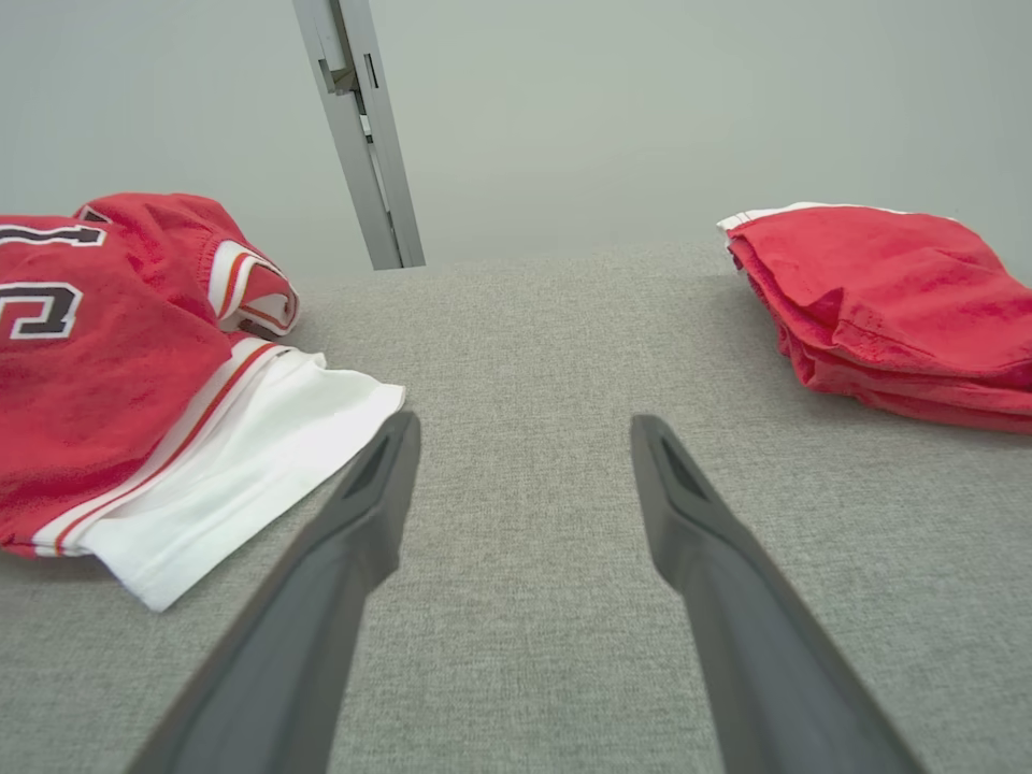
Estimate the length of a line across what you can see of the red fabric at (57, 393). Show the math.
Physical size: about 12.6 cm
Opposite edges: (33, 216), (73, 505)
Apparent size = sqrt((73 - 33)^2 + (505 - 216)^2) = 292 px
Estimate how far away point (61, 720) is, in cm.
16.8
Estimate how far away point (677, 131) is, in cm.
65.2
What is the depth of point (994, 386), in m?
0.205
